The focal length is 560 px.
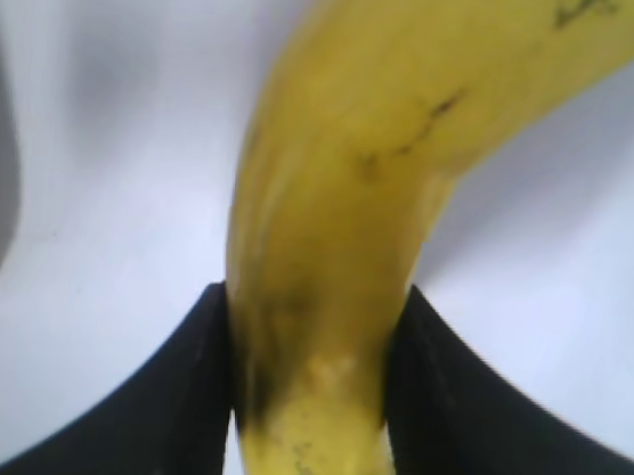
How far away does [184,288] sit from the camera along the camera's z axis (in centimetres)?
14.8

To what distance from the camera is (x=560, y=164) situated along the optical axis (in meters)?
0.115

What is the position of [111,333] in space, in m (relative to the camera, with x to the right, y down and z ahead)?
(-0.059, 0.027, 0.162)

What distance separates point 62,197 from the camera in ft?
0.449

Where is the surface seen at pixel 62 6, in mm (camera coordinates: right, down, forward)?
(-51, -46, 110)

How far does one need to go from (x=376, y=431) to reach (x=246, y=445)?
24 millimetres

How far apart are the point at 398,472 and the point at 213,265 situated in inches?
2.59

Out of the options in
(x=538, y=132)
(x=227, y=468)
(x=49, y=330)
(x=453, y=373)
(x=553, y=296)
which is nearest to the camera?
(x=453, y=373)

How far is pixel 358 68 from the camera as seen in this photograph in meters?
0.074

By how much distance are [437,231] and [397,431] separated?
45mm

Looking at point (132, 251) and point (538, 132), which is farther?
point (132, 251)

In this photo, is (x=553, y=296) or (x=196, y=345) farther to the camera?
(x=553, y=296)

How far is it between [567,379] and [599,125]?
0.072m

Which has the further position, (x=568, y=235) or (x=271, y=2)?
(x=568, y=235)

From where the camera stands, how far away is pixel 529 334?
14.2cm

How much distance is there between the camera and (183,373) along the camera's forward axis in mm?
84

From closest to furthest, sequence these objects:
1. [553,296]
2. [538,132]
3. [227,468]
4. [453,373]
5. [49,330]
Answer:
[453,373] < [538,132] < [553,296] < [49,330] < [227,468]

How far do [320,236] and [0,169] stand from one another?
93mm

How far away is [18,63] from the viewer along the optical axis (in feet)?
0.388

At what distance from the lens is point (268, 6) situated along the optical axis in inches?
4.10

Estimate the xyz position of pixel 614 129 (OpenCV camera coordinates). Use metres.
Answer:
(0.058, -0.021, 0.109)

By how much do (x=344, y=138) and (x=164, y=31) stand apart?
5.5cm

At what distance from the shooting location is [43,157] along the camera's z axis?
0.131 meters
